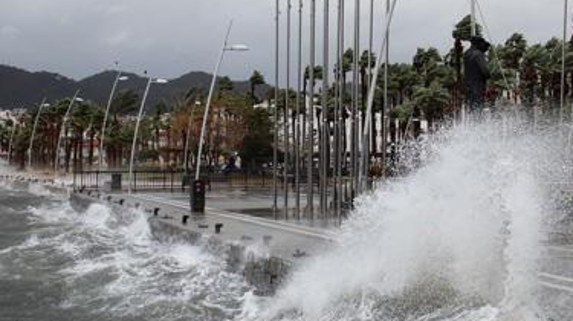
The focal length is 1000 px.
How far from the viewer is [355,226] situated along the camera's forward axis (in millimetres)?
19004

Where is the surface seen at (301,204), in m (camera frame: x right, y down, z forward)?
(0.66, 1.88, 42.98)

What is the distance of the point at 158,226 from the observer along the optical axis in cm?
3138

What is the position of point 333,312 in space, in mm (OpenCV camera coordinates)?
(739, 2372, 15493)

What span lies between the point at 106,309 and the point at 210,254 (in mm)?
6588

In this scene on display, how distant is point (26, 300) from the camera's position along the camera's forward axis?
65.3 feet

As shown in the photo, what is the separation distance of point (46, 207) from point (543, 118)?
38570 millimetres

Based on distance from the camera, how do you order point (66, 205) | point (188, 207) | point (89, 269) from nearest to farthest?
point (89, 269), point (188, 207), point (66, 205)

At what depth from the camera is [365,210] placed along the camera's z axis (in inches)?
732

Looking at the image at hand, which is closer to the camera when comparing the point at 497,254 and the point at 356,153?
the point at 497,254

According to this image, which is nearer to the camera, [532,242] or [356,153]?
[532,242]

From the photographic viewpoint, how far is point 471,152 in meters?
15.8

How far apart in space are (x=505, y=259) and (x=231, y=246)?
9978 mm

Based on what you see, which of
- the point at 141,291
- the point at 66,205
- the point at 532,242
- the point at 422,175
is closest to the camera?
the point at 532,242

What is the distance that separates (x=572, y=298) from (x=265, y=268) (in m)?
7.41

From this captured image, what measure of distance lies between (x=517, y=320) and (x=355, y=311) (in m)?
3.81

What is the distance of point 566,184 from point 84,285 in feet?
91.7

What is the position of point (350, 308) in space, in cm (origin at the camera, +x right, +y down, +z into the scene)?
(99, 228, 1536)

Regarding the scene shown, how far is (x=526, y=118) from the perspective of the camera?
7822 centimetres

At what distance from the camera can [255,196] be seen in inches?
2046

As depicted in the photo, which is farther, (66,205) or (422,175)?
(66,205)

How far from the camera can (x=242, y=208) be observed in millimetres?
39512

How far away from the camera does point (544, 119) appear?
74.3 meters
